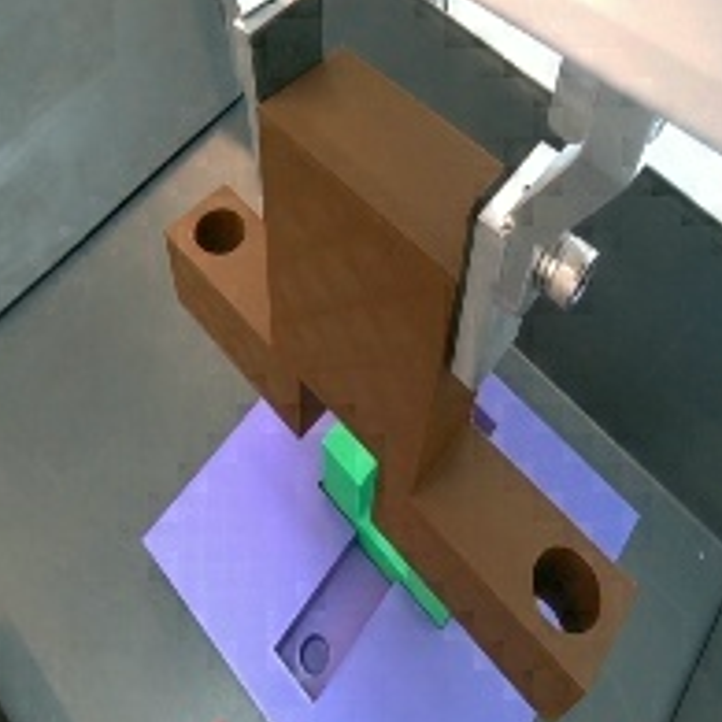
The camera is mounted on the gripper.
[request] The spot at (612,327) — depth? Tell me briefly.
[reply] 42.4 cm from the camera.
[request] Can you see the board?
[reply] Yes.
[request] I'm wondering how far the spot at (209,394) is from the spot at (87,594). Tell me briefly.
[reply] ~14.1 cm
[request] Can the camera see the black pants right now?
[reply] No.
